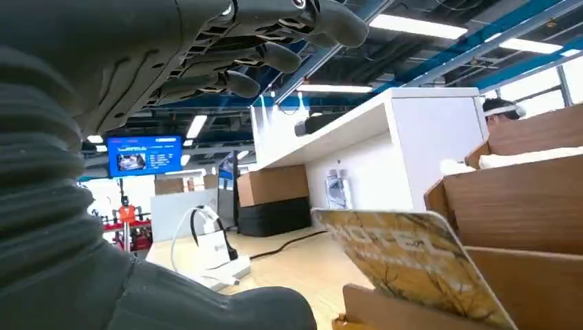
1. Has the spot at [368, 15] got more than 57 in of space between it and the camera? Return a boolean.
true
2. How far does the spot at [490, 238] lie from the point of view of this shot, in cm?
17.2 cm
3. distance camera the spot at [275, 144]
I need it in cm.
461.6 cm
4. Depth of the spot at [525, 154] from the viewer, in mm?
190 mm
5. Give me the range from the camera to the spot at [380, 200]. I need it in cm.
72.6 cm
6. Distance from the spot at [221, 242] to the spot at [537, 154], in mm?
402 mm
